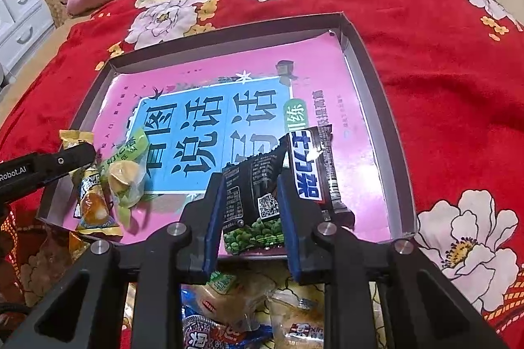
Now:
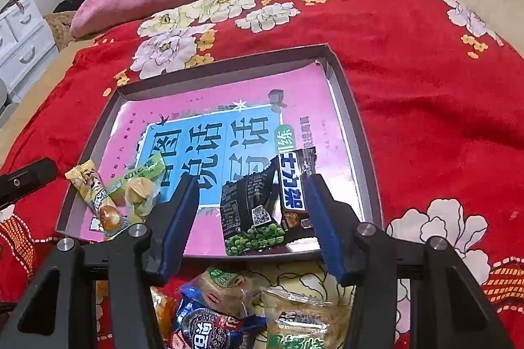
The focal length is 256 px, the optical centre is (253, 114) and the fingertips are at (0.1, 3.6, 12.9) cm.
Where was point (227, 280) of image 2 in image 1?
[225, 284]
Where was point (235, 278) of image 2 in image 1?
[235, 282]
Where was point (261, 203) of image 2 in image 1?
[269, 191]
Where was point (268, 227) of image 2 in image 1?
[278, 221]
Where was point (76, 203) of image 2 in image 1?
[60, 187]
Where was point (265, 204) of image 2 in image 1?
[273, 192]
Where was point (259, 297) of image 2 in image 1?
[264, 302]
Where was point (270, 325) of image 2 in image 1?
[278, 339]
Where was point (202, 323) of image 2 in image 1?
[196, 333]
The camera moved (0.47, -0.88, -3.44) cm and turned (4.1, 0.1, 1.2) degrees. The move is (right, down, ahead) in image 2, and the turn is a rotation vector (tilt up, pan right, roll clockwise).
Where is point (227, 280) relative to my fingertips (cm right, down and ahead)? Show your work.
In image 1: (225, 284)
Lens distortion: significant, but it mostly cancels in the depth
Corrected for the turn = (225, 284) rotated by (-4.1, -0.1, -1.2) degrees = (227, 312)
Shift in y = 312 - 280 = 32 px
Pixels from centre = 312 - 114 = 198 px
Depth = (focal length * move down - pixels from centre * move ahead) / shift = (256 * (-0.88) - 198 * (-3.44)) / 32 = (-225.28 - (-681.12)) / 32 = 455.84 / 32 = 14.2 cm
Right of the camera ~ -1.8 cm
Down from the camera ~ 10.9 cm
Offset = (right, down, depth) - fingertips = (-1.8, 10.9, 14.2) - (0.1, 3.6, 12.9) = (-1.9, 7.3, 1.3) cm
If I closed now, would that point be between the fingertips? no
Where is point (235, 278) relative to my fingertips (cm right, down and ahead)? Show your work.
In image 1: (235, 282)
Lens distortion: too large to triangulate
Estimated depth ~ 15.3 cm
Right of the camera ~ -1.3 cm
Down from the camera ~ 11.6 cm
Offset = (right, down, depth) - fingertips = (-1.3, 11.6, 15.3) - (0.1, 3.6, 12.9) = (-1.4, 8.0, 2.4) cm
If I closed now, would that point be between the fingertips? no
